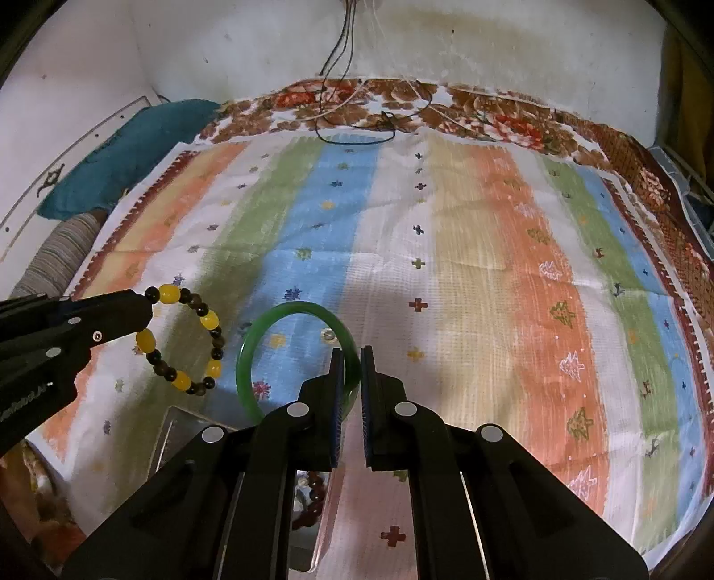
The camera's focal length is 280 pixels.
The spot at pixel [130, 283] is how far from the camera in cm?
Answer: 34.0
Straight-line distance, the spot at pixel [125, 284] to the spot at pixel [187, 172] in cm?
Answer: 36.7
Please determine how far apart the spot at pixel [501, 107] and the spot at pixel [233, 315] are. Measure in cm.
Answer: 85.2
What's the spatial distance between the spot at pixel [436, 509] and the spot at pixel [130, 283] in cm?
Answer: 49.5
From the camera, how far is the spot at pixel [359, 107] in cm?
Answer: 65.6
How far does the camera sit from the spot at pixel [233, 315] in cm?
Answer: 29.8
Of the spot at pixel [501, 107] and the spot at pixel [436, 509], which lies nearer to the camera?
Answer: spot at pixel [436, 509]
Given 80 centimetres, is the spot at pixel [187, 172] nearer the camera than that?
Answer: Yes
